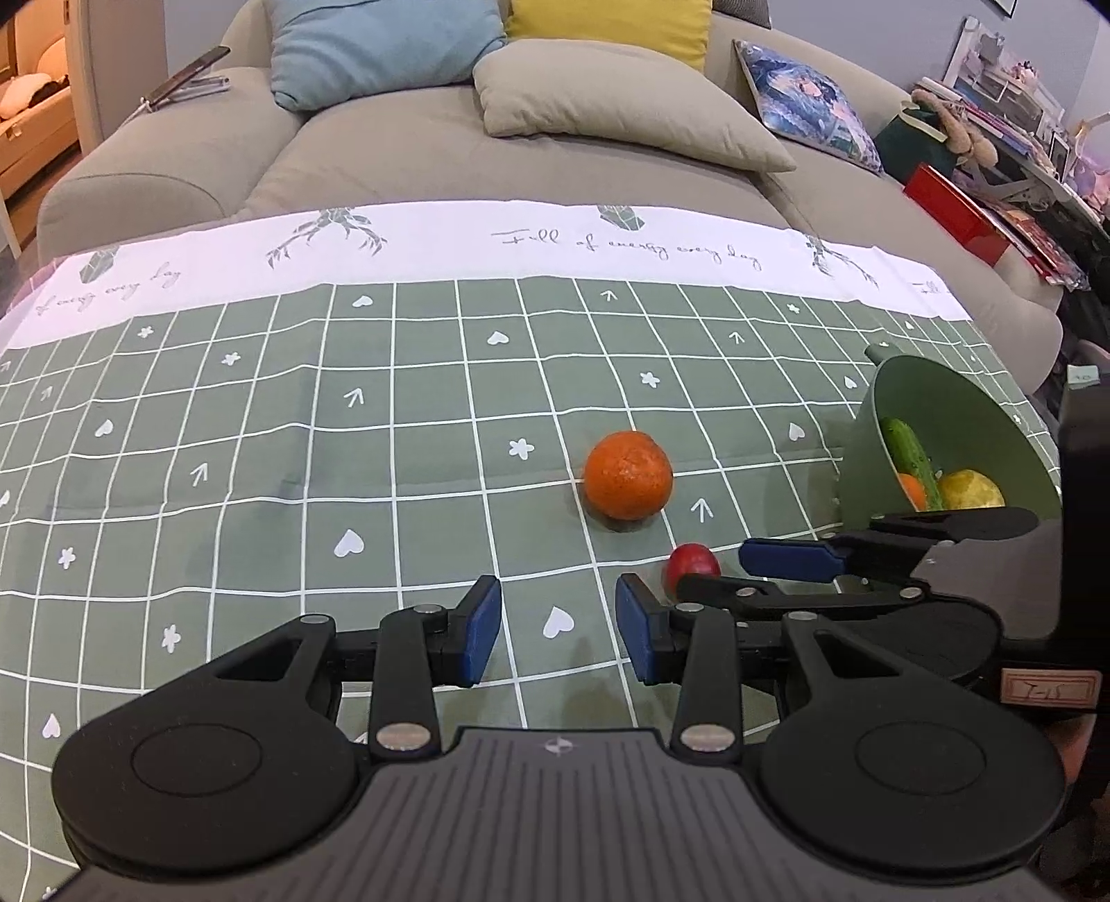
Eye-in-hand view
Operator: check: width of the orange located at (628, 476) < 20 millimetres?
Robot: no
Operator: Does the orange located at (628, 476) or the red box located at (965, 216) sit farther from the camera?
Robot: the red box
Operator: If I'm looking through this camera, how far away is the grey sofa located at (389, 160)?
Robot: approx. 522 millimetres
